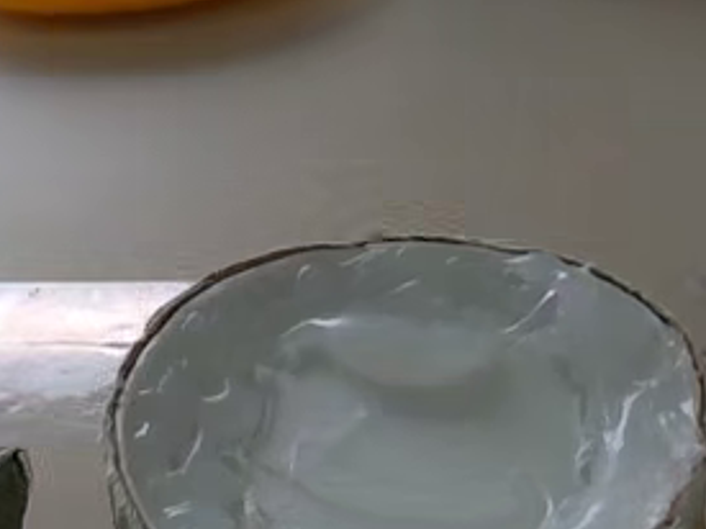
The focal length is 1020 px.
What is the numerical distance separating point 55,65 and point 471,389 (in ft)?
1.056

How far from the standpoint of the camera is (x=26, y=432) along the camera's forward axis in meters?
0.215

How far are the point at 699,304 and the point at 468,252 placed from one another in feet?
0.472

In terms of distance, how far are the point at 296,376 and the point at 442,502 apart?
21 mm

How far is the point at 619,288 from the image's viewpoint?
4.10 inches

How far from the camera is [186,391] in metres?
0.097

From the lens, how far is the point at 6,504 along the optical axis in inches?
3.50

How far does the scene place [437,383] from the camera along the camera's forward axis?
0.098 m

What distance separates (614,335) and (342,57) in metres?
0.283

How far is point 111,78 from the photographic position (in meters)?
0.370

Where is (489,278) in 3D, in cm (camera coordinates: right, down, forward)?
(1.4, 0.2, 10.8)

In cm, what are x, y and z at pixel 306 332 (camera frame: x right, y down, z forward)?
(-0.5, 0.7, 10.4)

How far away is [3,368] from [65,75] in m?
0.168

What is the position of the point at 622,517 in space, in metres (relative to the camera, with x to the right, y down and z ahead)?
(0.022, 0.021, 0.084)

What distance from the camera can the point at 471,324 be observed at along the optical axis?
0.103 metres

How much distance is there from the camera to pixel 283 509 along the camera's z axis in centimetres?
8.6

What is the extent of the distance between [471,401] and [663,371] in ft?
0.059

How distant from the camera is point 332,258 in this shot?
4.36 inches
